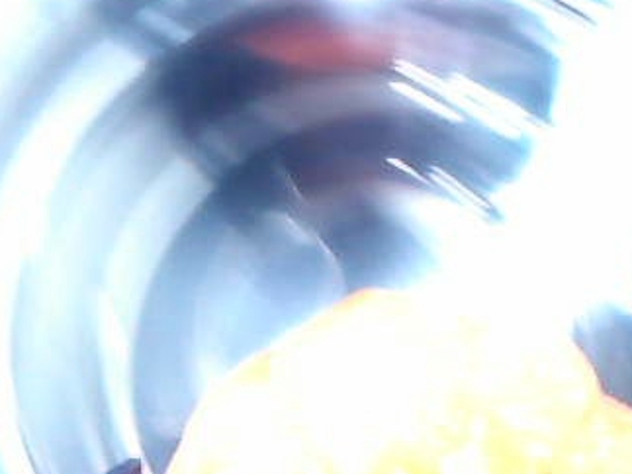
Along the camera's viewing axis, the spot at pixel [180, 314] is 33.7 cm out.
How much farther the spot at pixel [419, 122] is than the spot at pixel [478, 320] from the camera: 20.8 cm.
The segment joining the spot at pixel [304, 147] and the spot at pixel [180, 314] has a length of 7.8 cm.
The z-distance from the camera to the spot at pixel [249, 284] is 34.2 cm.
